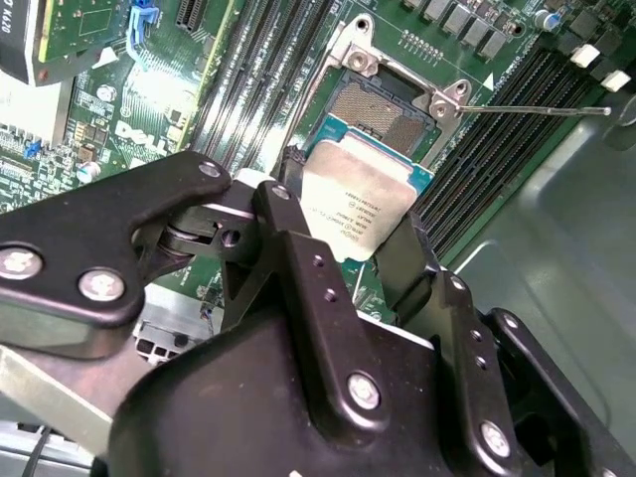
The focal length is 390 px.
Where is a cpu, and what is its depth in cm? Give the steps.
Position in the image: (360, 204)
Opposite edges: (303, 167), (397, 224)
Apparent size = √((397 - 303)² + (224 - 167)²) = 110 px
Physical size ≈ 4.2 cm
Distance from the camera = focal length · physical size / apparent size = 390 · 4.2 / 110 = 14.9 cm
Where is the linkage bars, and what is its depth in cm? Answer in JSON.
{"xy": [70, 260], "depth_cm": 6.1}
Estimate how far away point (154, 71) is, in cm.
18.2
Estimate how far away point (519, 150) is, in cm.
20.3
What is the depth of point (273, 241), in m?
0.093
